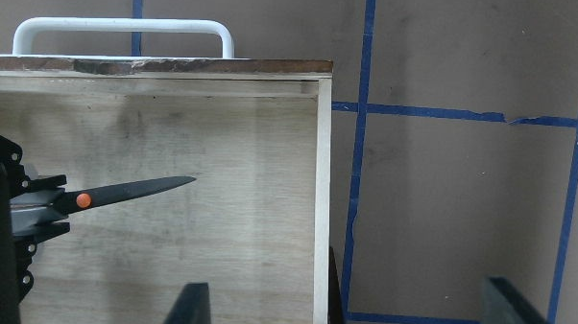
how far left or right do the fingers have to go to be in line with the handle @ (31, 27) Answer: Something like 22.4 centimetres to the left.
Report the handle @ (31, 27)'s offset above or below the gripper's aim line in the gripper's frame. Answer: It's 11.7 centimetres up.
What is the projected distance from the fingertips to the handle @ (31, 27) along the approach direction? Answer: 18.8 centimetres along the approach axis.
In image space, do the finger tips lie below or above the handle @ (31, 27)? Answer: In the photo, the finger tips are below the handle @ (31, 27).
